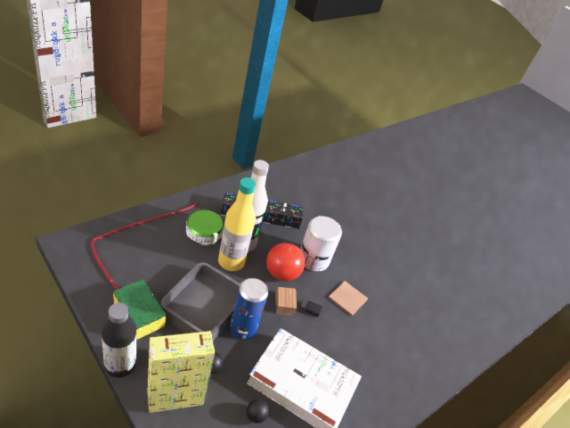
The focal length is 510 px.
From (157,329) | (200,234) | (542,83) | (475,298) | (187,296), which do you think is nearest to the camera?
(157,329)

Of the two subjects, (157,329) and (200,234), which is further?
(200,234)

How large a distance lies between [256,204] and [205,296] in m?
0.22

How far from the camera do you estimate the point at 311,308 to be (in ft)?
3.48

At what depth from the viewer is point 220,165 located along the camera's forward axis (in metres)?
2.41

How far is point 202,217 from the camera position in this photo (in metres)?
1.15

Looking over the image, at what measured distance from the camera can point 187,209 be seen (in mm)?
1204

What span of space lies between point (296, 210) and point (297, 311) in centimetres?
26.7

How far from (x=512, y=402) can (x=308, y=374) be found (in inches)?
48.21

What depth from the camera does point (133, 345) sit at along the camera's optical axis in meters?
0.84

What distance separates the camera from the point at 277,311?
1047 millimetres

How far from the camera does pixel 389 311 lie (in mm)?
1120

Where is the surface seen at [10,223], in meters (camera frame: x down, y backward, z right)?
(0.036, -1.907, -1.050)

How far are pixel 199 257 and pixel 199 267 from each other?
0.196ft

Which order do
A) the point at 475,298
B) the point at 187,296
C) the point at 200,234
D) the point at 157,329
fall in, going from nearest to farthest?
1. the point at 157,329
2. the point at 187,296
3. the point at 200,234
4. the point at 475,298

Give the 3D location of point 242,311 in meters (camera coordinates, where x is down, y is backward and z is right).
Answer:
(0.178, -0.928, -0.077)

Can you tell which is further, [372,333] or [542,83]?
[542,83]

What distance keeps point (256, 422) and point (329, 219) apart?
454 mm

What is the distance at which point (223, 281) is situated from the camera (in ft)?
3.48

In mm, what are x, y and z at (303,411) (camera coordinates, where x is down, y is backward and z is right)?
(344, -891, 31)

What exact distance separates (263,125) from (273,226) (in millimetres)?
1576

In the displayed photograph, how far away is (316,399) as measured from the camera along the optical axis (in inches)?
35.43
